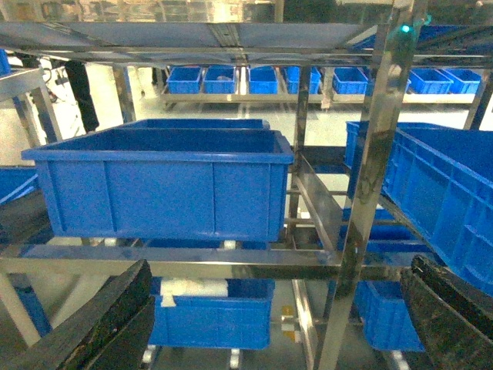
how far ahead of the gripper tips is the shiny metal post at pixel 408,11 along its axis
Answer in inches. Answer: 12.5
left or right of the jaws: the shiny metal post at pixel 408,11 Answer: right
